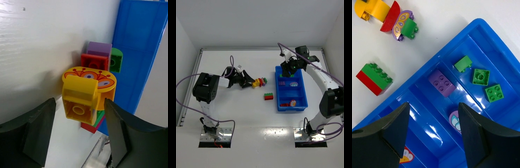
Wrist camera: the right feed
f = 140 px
What is the fingertip distance to the green-on-red brick seen at (374, 78)?
A) 28.1 inches B) 7.7 inches C) 14.8 inches
B)
Is the closest approach of the TCP's axis to the purple brick seen at (442, 83) within 2 inches?
A) Yes B) No
B)
How much does the wrist need to advance for the fingertips to be even with the purple brick seen at (442, 83)?
A) 2.8 inches B) 4.4 inches C) 1.1 inches D) 1.7 inches
B)
